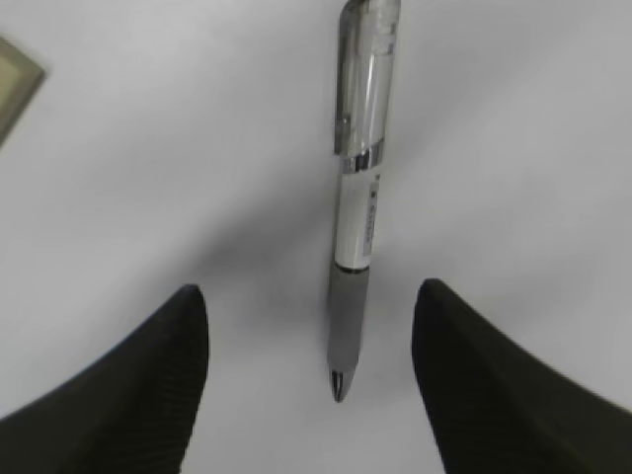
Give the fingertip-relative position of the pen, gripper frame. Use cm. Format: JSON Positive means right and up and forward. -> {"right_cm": 1.6, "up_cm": 6.7, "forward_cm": 3.9}
